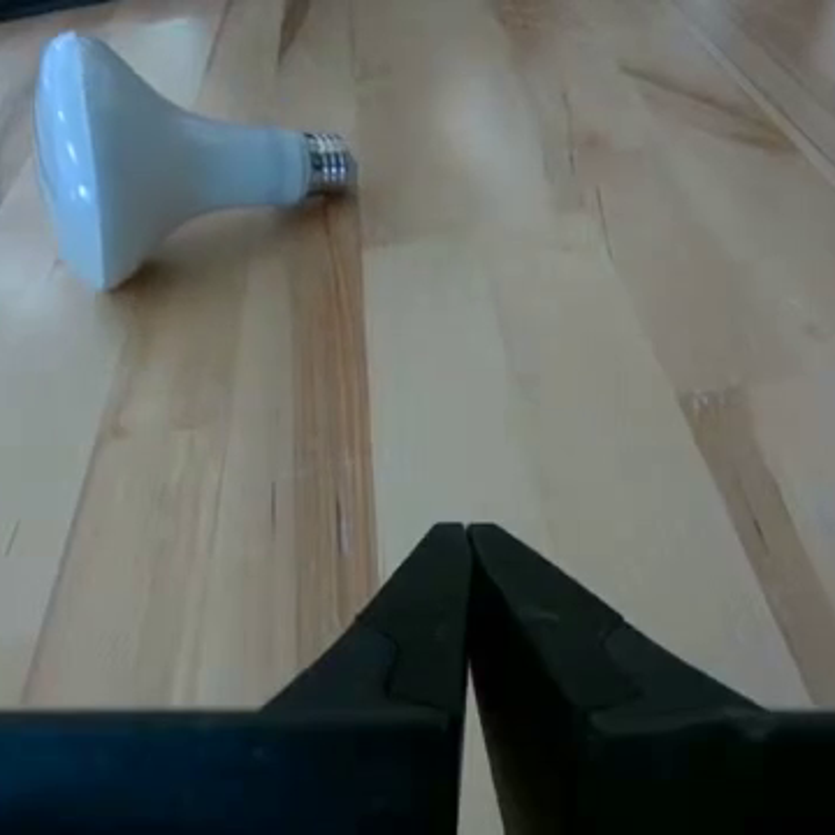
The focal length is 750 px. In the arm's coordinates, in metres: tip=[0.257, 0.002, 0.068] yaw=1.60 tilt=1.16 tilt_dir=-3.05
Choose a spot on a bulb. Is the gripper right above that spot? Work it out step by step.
Bulb: pixel (147, 163)
Spot straight below the gripper: (500, 767)
Error right in the image ~ -0.102 m
Error up in the image ~ 0.190 m
Image right, in the arm's axes = (cos(yaw), sin(yaw)) = (cos(1.60), sin(1.60)) = (-0.029, 1.000)
Image up, in the arm's axes = (-sin(yaw), cos(yaw)) = (-1.000, -0.029)
Move = error right * image right + error up * image up = -0.102 * (-0.029, 1.000) + 0.190 * (-1.000, -0.029) = (-0.187, -0.108) m
Target = tip + move = (0.257, 0.002) + (-0.187, -0.108) = (0.070, -0.106) m
Length of the move = sqrt((-0.187)**2 + (-0.108)**2) = 0.216 m
Lined up (within 0.02 m)? 0.216 >= 0.02, so no
